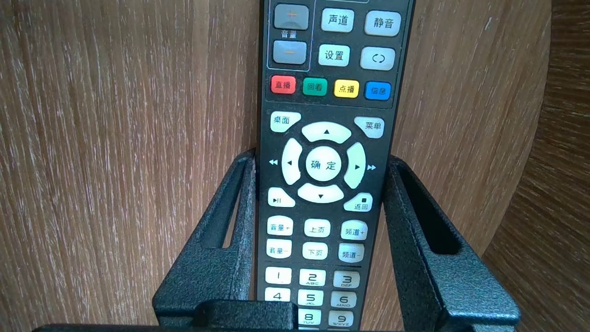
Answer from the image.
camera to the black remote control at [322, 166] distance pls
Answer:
About 10.4 cm.
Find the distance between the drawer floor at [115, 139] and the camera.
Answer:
About 11.5 cm.
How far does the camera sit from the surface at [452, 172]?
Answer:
About 13.4 cm.
